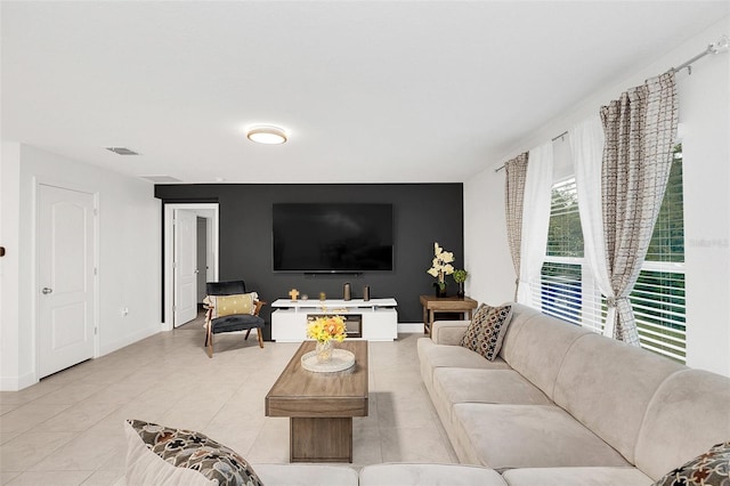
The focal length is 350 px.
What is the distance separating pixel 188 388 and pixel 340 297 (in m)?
2.76

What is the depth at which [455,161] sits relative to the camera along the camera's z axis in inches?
176

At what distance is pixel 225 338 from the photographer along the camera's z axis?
563cm

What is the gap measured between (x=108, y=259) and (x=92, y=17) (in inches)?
162

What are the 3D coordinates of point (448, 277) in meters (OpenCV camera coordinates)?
(1.41, 0.59, 5.95)

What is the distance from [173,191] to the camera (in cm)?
597

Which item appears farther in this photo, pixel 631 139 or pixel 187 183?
pixel 187 183

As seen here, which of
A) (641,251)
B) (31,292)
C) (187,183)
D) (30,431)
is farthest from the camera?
(187,183)

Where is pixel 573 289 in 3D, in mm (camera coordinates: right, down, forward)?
(1834, 407, 3113)

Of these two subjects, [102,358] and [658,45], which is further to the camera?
[102,358]

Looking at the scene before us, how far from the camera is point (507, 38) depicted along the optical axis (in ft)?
5.91

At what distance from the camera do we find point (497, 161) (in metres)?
4.43

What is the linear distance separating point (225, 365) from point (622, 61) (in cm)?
467

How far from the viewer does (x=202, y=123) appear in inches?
119

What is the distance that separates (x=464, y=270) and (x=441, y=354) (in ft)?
9.33

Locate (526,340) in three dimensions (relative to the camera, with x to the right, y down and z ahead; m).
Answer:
(1.26, 0.76, 2.76)

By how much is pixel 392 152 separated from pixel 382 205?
1.87 metres

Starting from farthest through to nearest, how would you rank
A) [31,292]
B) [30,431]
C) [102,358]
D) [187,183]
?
[187,183]
[102,358]
[31,292]
[30,431]

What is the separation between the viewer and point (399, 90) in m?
2.39

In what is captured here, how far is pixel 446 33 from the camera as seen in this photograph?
1.76 metres

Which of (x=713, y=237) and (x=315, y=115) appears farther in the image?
(x=315, y=115)

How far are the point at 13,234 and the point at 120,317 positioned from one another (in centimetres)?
185

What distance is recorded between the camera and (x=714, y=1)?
62.3 inches
